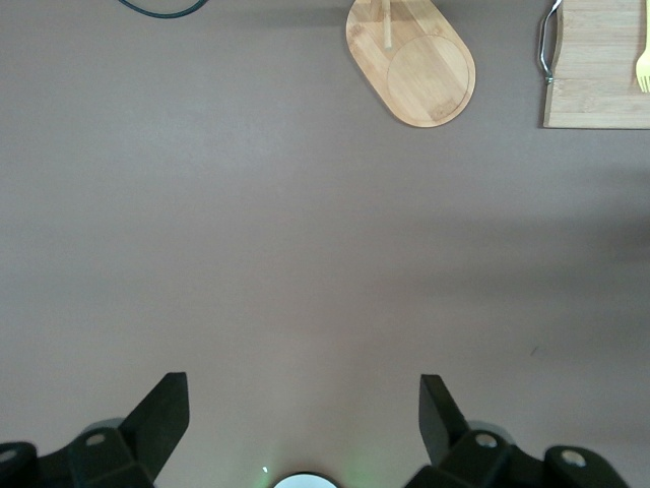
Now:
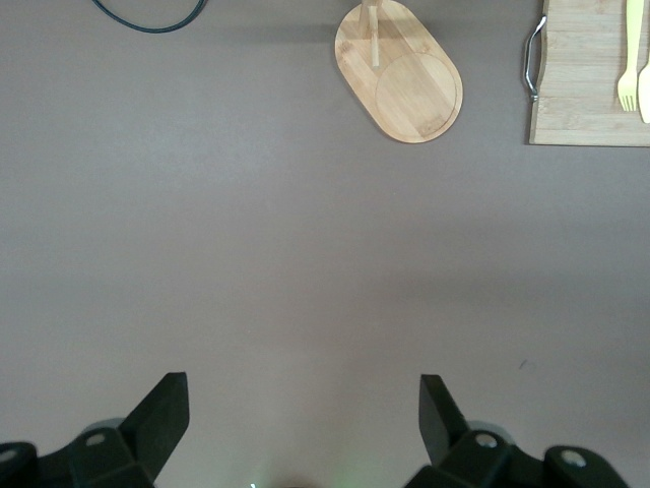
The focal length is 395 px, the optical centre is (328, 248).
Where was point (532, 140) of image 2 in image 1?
[546, 124]
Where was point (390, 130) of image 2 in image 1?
[402, 114]
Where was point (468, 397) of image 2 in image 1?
[479, 383]
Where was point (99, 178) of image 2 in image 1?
[111, 164]
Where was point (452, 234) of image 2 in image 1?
[464, 219]
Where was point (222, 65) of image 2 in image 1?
[233, 50]
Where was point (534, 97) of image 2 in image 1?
[549, 79]
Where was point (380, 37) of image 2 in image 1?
[392, 19]
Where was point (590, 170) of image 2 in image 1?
[606, 153]
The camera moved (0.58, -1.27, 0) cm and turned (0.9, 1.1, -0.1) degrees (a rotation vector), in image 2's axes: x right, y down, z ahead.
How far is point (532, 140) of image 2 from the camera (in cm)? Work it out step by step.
In image 1: (546, 124)
Lens distortion: small
With the camera's turn undone = (546, 124) rotated by (-0.9, -1.1, 0.1) degrees = (535, 132)
Shift in y = 132 − 140 = -8 px, too small to triangulate
Estimated depth ≈ 58.4 cm
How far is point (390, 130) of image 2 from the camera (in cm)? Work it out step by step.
In image 1: (402, 114)
Lens distortion: small
With the camera's turn undone = (402, 114) rotated by (-0.9, -1.1, 0.1) degrees = (394, 121)
Shift in y = 121 − 130 = -9 px, too small to triangulate
Estimated depth ≈ 59.0 cm
